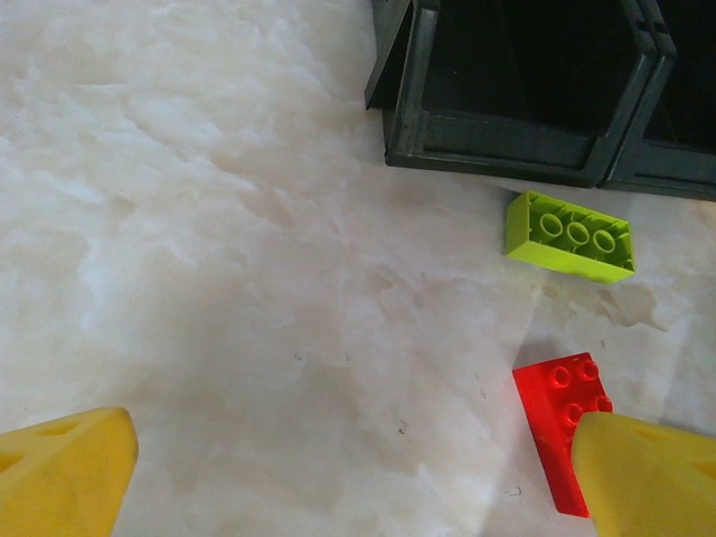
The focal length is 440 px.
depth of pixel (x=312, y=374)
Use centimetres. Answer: 18.7
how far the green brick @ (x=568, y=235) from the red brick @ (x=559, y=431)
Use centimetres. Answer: 9.8
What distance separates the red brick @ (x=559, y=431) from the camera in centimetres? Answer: 18.5
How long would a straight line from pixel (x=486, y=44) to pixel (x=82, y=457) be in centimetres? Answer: 32.0
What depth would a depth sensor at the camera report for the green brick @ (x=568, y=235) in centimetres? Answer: 22.5
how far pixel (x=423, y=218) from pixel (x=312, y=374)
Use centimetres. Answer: 10.0
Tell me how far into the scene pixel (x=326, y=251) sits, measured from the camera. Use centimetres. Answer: 21.0
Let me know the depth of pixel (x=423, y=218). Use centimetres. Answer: 23.1
